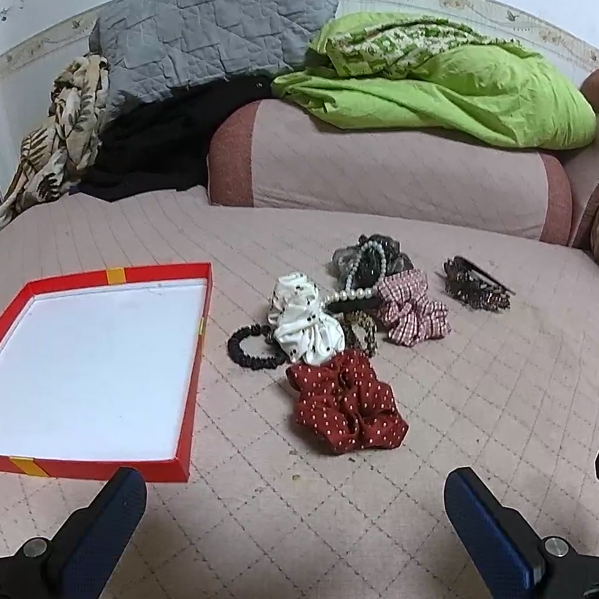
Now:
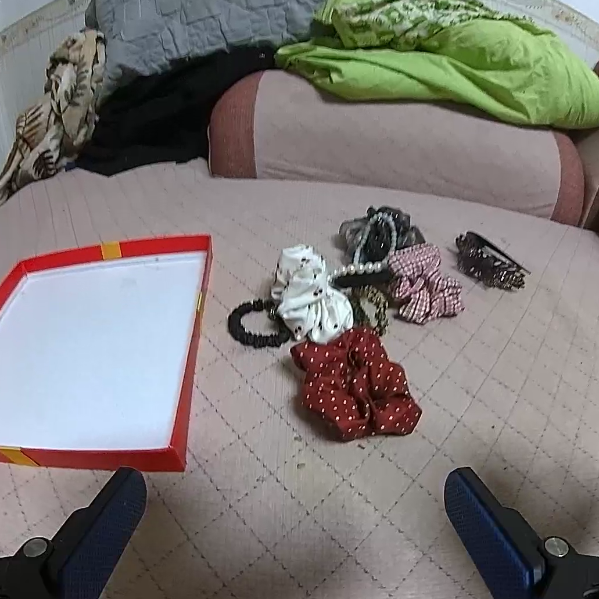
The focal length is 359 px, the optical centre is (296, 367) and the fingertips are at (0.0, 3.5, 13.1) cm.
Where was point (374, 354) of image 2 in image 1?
[363, 374]
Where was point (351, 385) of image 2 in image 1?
[342, 404]
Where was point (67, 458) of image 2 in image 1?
[77, 468]
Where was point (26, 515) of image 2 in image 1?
[36, 522]
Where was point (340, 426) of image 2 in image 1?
[331, 440]
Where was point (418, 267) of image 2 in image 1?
[406, 292]
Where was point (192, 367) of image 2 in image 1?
[194, 387]
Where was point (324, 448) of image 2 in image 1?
[317, 461]
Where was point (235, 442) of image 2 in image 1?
[234, 456]
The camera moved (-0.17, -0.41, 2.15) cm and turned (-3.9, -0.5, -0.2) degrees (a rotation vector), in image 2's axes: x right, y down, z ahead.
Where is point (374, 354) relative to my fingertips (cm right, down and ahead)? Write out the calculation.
Same point in image 1: (363, 374)
Lens distortion: small
Without the rotation = (363, 374) rotated by (3.9, 0.5, 0.2) degrees = (366, 350)
Disparity in x = 366 − 374 = -8 px, too small to triangulate
Depth ≈ 26.5 cm
Right of the camera = (x − centre x) × depth ÷ focal length = (374 − 296) × 26.5 ÷ 359 = 5.8 cm
Down from the camera = (y − centre y) × depth ÷ focal length = (354 − 367) × 26.5 ÷ 359 = -1.0 cm
From the fingertips = (right, down, depth) − fingertips = (5.8, -1.0, 26.5) − (0.0, 3.5, 13.1) = (5.8, -4.5, 13.4) cm
Is that point where the fingertips would close? no
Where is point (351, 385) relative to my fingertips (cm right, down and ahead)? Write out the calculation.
Same point in image 1: (342, 404)
Lens distortion: small
Without the rotation = (342, 404) rotated by (3.9, 0.5, 0.2) degrees = (345, 380)
Disparity in x = 345 − 351 = -6 px, too small to triangulate
Depth ≈ 25.4 cm
Right of the camera = (x − centre x) × depth ÷ focal length = (351 − 296) × 25.4 ÷ 359 = 3.9 cm
Down from the camera = (y − centre y) × depth ÷ focal length = (385 − 367) × 25.4 ÷ 359 = 1.3 cm
From the fingertips = (right, down, depth) − fingertips = (3.9, 1.3, 25.4) − (0.0, 3.5, 13.1) = (3.9, -2.2, 12.3) cm
Is that point where the fingertips would close? no
